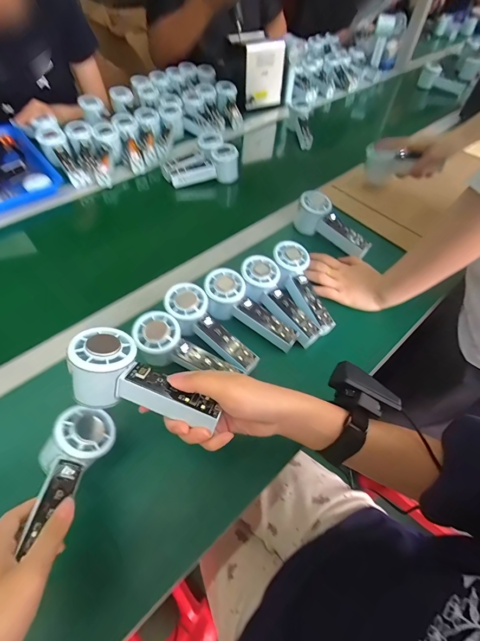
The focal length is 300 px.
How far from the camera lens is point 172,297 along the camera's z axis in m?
0.409

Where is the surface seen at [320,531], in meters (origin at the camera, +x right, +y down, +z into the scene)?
(0.115, 0.302, 0.431)

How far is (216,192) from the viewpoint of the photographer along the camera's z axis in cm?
69.3

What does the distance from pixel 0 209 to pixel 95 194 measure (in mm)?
176

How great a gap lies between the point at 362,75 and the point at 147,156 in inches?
32.26

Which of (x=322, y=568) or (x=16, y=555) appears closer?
(x=16, y=555)

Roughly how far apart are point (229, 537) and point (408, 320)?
473 mm

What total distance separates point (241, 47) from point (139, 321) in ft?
2.682

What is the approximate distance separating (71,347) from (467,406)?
0.619 metres

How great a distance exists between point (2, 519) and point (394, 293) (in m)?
0.518

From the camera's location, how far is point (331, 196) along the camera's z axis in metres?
0.676

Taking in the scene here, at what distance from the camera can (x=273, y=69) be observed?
804 mm

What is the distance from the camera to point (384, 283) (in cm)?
46.0

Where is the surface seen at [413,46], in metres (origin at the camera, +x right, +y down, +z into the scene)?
(0.586, -0.928, 1.019)

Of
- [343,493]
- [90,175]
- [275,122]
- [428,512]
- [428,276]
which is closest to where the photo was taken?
[428,512]

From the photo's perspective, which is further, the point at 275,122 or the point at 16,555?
the point at 275,122

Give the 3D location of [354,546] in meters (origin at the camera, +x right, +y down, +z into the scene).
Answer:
(0.150, 0.298, 0.396)

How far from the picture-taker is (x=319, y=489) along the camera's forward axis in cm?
46.1

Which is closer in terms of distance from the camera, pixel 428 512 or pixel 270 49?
pixel 428 512

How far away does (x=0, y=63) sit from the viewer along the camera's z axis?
75.9 centimetres

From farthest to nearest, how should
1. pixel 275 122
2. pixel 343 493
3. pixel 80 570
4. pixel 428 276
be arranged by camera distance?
pixel 275 122
pixel 343 493
pixel 428 276
pixel 80 570

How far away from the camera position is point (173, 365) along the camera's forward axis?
1.332ft

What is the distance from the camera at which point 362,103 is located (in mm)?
1160
